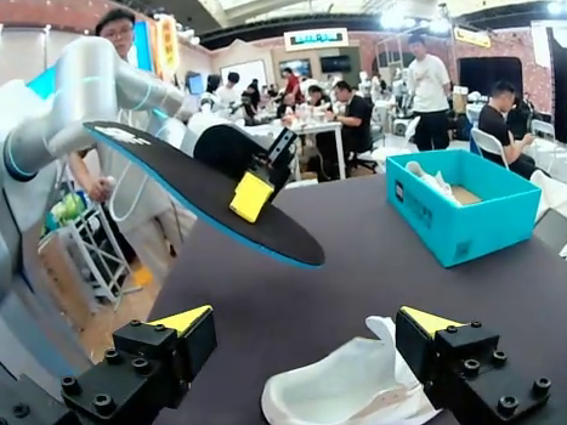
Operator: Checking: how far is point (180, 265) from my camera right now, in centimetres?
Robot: 64.4 centimetres.
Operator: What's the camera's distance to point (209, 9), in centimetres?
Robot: 437.3 centimetres.
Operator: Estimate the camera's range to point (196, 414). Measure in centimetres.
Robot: 27.3 centimetres.
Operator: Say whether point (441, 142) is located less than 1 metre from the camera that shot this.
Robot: No.
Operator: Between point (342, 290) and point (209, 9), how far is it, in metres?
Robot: 6.542 metres.
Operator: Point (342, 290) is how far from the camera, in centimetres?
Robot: 46.2 centimetres.
